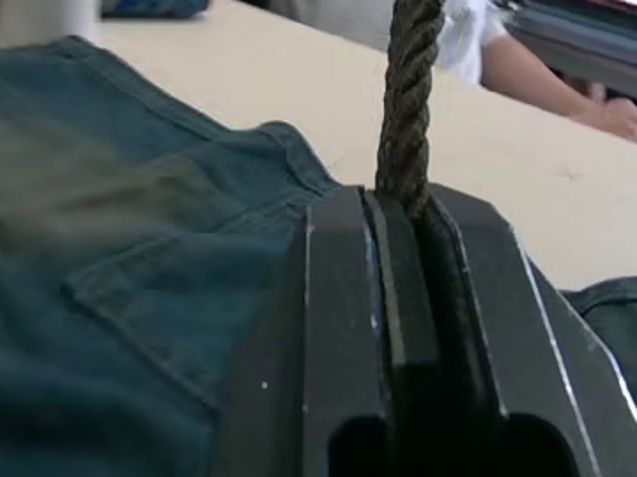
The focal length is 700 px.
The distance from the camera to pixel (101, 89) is 405 millimetres.
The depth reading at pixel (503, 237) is 73 millimetres.
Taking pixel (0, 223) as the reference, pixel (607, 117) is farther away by 671 millimetres.
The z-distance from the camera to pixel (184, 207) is 304 millimetres.
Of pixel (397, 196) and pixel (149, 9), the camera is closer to pixel (397, 196).
